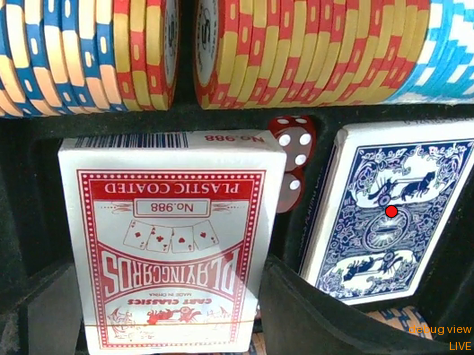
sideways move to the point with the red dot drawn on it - Right by 9.0 cm.
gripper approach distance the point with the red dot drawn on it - 2.1 cm.
